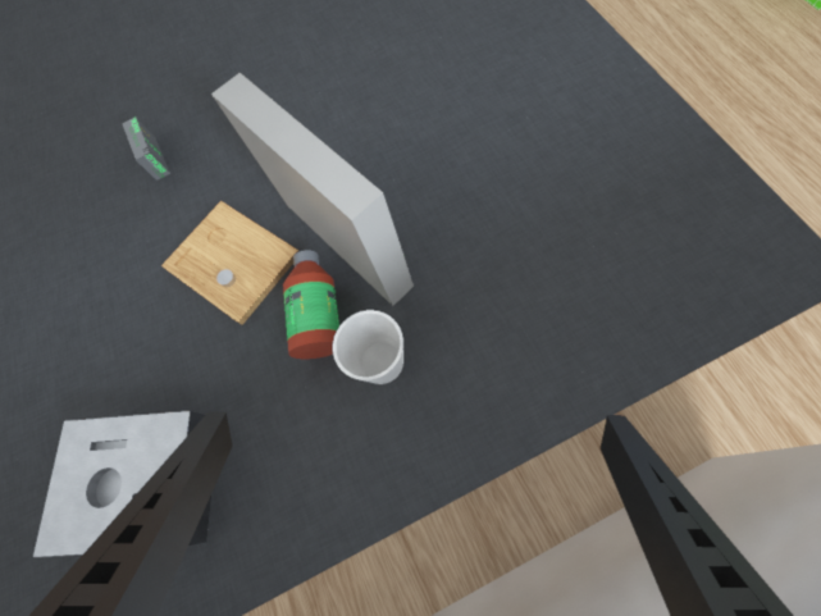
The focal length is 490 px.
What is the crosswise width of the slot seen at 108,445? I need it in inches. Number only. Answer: 0.4
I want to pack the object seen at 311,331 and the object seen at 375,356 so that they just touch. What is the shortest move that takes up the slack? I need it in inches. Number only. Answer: 0.5
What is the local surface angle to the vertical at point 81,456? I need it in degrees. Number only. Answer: 90
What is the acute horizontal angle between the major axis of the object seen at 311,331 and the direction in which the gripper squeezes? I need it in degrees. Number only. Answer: 79
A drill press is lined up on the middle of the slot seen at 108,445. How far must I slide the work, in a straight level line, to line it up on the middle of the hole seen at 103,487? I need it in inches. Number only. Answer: 1.6
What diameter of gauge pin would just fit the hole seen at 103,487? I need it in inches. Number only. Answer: 1.5
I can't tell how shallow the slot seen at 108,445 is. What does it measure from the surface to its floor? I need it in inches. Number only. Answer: 0.3
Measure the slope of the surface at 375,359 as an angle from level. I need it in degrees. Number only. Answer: 0
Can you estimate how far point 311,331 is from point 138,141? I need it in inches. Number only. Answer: 15.9
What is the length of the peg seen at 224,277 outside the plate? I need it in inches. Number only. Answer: 0.4
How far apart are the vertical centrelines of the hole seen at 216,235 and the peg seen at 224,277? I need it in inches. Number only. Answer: 2.8
